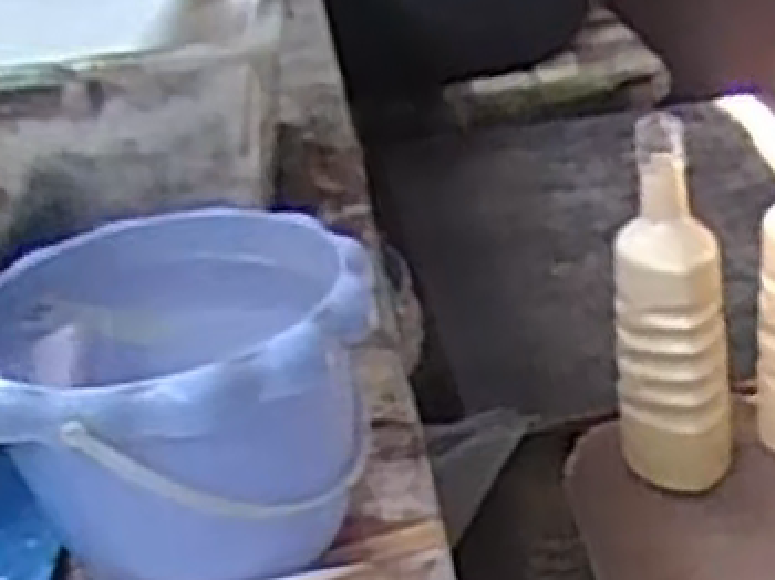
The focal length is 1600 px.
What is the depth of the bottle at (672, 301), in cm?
107.8
